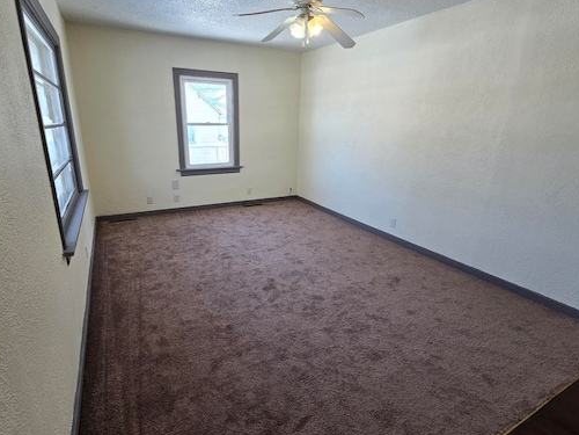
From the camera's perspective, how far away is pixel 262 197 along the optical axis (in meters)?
5.33

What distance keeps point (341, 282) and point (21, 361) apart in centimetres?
237

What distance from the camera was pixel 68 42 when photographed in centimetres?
342

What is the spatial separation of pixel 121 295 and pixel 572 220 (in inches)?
138

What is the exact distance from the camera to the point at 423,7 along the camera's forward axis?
2993mm

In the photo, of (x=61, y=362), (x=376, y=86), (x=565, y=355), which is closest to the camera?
(x=61, y=362)

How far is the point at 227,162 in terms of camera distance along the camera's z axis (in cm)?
489

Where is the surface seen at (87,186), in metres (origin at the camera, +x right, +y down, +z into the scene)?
(-2.44, -0.37, 3.55)

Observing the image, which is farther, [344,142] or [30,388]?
[344,142]

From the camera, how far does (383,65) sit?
3.70 metres

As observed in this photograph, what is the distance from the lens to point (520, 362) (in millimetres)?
2022

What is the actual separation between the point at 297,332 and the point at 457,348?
1.04 m

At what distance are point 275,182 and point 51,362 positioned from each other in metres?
4.46

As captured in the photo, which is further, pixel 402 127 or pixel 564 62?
pixel 402 127

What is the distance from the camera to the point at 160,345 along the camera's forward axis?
1944mm

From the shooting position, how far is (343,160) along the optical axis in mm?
4490

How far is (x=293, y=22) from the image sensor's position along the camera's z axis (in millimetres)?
2389

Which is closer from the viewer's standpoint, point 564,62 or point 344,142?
point 564,62

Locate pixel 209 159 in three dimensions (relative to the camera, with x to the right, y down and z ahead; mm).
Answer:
(-1268, -898, 4733)

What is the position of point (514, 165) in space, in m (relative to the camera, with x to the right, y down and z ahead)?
(1.85, -0.43, 2.72)

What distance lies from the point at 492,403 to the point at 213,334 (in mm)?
1625

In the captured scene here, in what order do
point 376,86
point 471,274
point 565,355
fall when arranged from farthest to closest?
point 376,86 > point 471,274 > point 565,355

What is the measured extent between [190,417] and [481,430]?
4.57 feet
